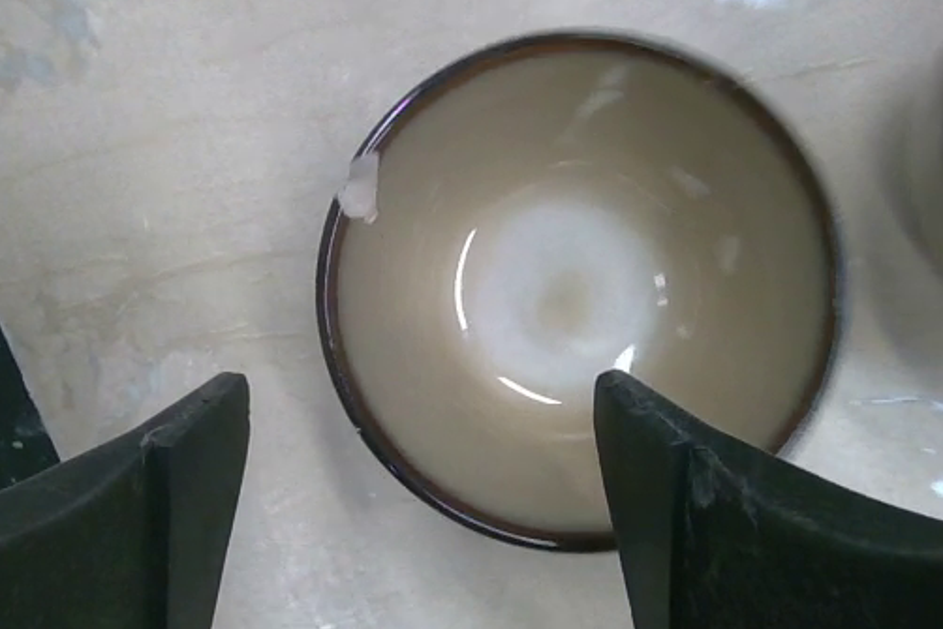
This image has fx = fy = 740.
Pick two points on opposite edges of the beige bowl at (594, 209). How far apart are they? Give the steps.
Physical size ≈ 11.1 cm
Edge pixels: (348, 414), (799, 150)
Size in pixels = √((799 - 348)² + (414 - 150)²) = 523 px
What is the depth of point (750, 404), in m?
0.16
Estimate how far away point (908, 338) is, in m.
0.21
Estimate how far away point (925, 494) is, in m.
0.21
